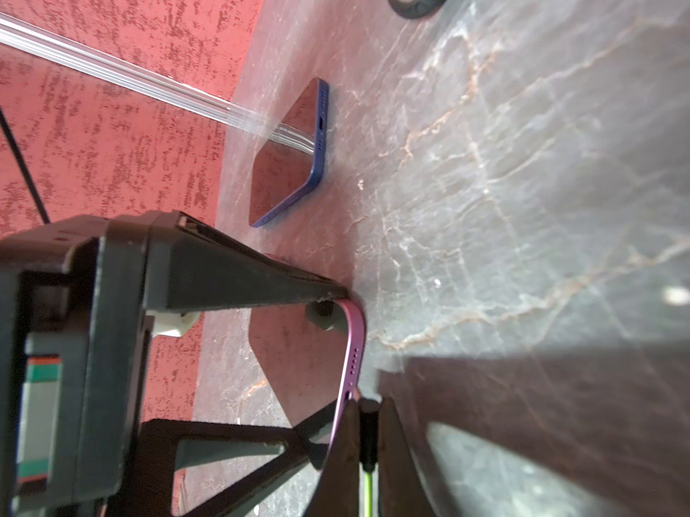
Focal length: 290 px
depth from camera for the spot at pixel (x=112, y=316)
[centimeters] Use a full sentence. From the lens, the spot at pixel (x=112, y=316) is about 7.6 cm away.
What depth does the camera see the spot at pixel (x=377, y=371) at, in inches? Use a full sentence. Relative to the camera, the spot at pixel (x=377, y=371) sits at a depth of 4.5 in.
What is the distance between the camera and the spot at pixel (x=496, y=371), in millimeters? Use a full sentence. In camera coordinates, the spot at pixel (x=496, y=371) has a depth of 73 mm.
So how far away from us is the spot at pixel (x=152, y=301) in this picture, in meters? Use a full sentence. The spot at pixel (x=152, y=301) has a depth from the camera of 0.079 m.
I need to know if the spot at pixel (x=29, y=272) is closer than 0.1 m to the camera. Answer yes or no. yes
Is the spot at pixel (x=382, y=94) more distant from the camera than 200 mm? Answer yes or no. no
